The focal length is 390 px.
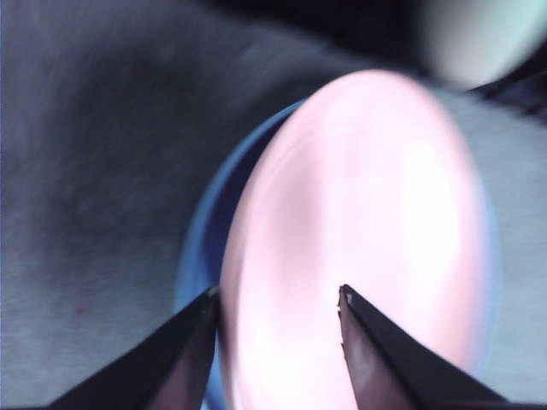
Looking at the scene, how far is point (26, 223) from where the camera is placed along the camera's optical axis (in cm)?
15.2

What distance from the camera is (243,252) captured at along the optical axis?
0.133m

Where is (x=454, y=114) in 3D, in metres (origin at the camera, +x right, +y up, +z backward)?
(0.127, 0.067, -0.284)

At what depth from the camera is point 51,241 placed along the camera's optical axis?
156 millimetres

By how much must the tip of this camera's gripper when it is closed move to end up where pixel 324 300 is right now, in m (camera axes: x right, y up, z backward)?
(0.019, -0.014, -0.054)

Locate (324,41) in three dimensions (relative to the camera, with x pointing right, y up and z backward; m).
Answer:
(0.025, 0.093, -0.221)

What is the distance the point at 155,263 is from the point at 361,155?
0.111 metres

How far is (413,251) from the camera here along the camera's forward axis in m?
0.235

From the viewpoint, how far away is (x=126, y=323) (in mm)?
169

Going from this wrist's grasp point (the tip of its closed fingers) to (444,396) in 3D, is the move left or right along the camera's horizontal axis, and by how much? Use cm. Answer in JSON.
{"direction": "right", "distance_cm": 2.8}

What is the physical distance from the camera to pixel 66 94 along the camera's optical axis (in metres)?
0.160

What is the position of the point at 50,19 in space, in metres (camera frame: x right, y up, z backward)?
(-0.093, 0.076, -0.158)

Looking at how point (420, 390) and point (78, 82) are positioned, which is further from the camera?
point (78, 82)

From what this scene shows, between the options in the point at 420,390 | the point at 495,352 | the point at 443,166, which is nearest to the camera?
the point at 420,390

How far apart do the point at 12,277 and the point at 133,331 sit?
5.2 cm

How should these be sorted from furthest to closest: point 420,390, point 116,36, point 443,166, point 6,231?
point 443,166, point 116,36, point 6,231, point 420,390

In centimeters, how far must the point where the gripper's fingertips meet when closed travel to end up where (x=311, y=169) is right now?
6.5

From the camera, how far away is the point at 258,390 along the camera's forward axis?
140 millimetres

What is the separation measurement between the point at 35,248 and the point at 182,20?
0.121 m

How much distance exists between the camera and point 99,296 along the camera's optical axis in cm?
16.4

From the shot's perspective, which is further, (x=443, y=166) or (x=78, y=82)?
(x=443, y=166)

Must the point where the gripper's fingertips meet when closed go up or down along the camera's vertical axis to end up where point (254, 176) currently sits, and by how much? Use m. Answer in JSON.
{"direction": "up", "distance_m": 0.041}

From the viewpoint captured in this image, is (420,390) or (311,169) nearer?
(420,390)

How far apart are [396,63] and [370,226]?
0.107 metres

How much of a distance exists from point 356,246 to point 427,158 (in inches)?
3.10

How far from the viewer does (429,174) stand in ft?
0.783
